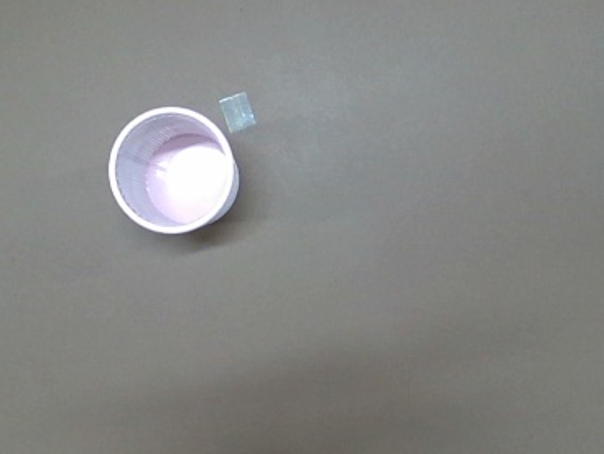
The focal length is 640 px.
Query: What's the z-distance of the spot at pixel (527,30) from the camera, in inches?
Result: ~21.8in
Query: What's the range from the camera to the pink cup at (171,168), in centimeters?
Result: ~54.3cm
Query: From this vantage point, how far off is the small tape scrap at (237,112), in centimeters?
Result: ~54.8cm
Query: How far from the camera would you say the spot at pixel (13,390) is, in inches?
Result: ~21.4in
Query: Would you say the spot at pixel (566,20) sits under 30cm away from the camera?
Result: no
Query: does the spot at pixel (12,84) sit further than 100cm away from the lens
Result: no
